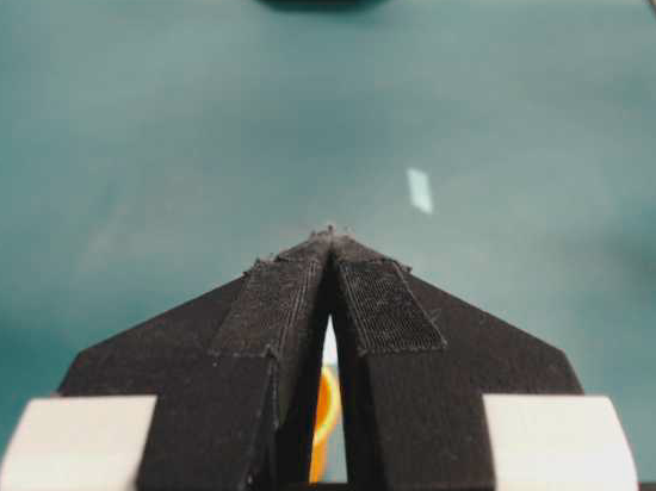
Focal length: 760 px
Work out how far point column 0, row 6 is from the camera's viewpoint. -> about 69.4 cm
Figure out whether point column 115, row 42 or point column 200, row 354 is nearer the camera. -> point column 200, row 354
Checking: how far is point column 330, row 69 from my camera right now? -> about 63.9 cm
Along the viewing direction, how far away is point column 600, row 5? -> about 73.1 cm
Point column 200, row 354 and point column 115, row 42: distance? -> about 64.6 cm
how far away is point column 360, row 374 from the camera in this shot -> about 7.0 cm
